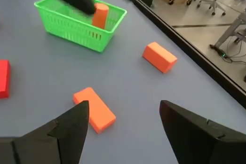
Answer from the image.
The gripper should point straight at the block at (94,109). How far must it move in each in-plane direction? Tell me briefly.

1.2in to the left and 2.0in down, then it's aligned.

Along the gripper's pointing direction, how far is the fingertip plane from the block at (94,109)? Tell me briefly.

3.0in ahead.

